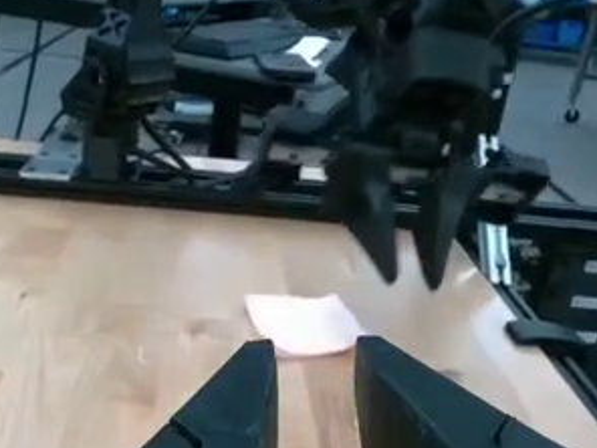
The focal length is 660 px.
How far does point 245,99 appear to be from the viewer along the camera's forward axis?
106.5cm

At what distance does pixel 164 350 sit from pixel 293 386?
0.090 metres

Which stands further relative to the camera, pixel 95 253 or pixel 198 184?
pixel 198 184

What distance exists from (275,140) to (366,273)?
21.3cm

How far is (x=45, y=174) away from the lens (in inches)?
25.32

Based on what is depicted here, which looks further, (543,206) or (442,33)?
(543,206)

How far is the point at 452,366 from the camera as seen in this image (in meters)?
0.464

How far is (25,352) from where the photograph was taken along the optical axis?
15.91 inches

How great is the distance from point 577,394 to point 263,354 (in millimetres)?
417

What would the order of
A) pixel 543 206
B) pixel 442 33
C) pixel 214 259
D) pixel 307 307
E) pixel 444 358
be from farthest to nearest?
pixel 543 206
pixel 214 259
pixel 307 307
pixel 444 358
pixel 442 33

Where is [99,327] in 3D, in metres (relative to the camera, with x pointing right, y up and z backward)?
(-0.138, -0.072, -0.441)

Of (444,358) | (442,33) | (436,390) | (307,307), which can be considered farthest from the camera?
(307,307)

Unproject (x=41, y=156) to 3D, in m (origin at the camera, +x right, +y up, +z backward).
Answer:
(-0.274, 0.072, -0.677)

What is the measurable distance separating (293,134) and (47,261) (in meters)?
0.249

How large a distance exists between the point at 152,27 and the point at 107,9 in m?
0.043

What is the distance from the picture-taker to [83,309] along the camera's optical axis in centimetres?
46.0

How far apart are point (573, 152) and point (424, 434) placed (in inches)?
174.60

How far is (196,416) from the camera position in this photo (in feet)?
0.244

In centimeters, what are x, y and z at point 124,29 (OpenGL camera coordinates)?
(-15.9, 17.6, -58.7)

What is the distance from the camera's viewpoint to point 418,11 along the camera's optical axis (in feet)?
1.397

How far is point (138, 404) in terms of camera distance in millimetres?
373

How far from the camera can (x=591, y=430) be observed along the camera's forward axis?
1.371ft

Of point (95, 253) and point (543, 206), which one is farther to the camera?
point (543, 206)
